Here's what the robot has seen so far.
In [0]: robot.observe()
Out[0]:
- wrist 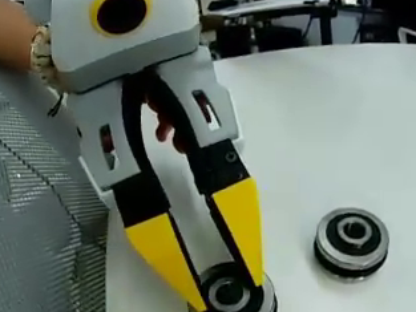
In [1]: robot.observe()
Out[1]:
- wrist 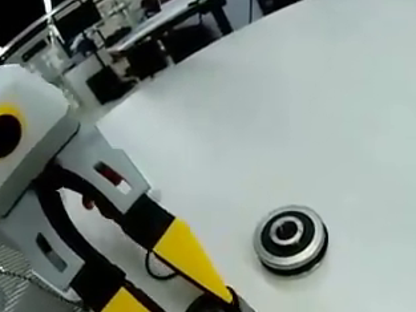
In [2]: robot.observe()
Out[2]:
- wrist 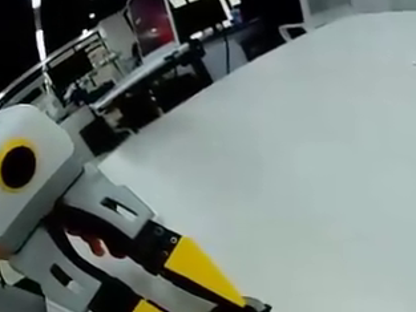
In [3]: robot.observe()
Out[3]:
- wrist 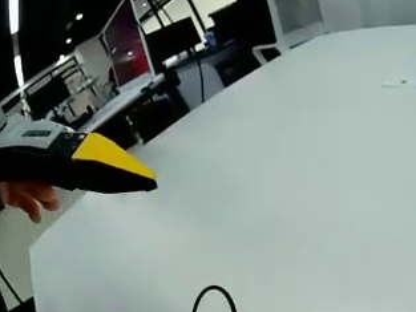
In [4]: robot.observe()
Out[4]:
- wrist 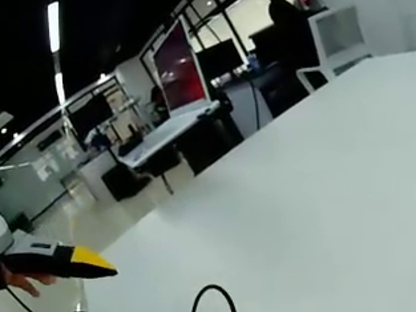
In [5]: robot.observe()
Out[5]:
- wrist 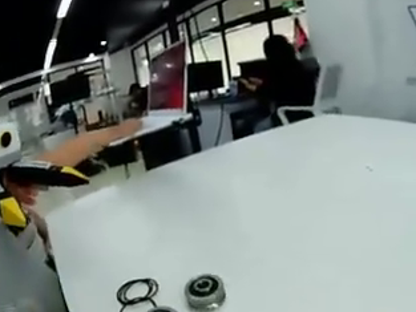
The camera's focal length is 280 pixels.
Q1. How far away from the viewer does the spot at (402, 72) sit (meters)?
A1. 1.841 m

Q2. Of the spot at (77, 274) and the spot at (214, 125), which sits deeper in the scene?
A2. The spot at (214, 125)

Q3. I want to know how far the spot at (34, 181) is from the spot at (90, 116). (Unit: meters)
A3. 3.947 m

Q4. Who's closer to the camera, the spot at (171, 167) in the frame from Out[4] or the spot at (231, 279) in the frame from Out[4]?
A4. The spot at (231, 279) in the frame from Out[4]

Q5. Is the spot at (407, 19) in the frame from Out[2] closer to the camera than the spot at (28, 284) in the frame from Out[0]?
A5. No

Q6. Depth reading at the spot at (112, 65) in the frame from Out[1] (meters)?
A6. 3.191 m

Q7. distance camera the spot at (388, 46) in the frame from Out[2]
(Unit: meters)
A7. 0.422 m

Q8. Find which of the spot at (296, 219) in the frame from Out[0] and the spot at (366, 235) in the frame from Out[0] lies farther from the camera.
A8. The spot at (296, 219) in the frame from Out[0]

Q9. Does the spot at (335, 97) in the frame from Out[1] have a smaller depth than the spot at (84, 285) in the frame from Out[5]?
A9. Yes

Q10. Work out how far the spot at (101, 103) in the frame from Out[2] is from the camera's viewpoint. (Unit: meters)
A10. 0.584 m

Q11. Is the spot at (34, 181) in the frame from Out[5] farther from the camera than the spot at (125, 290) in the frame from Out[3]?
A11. Yes

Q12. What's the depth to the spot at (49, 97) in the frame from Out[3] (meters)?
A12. 2.884 m

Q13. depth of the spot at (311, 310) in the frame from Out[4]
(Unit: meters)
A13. 0.193 m

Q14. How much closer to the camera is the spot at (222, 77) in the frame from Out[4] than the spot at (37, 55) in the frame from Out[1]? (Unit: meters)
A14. 1.478 m

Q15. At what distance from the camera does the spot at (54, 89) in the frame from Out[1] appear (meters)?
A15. 0.127 m

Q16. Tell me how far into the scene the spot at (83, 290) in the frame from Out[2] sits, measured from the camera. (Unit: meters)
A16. 0.124 m

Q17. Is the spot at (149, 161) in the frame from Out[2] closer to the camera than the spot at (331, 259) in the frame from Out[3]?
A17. No

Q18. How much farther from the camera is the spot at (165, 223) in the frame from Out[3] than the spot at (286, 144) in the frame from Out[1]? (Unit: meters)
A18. 0.075 m

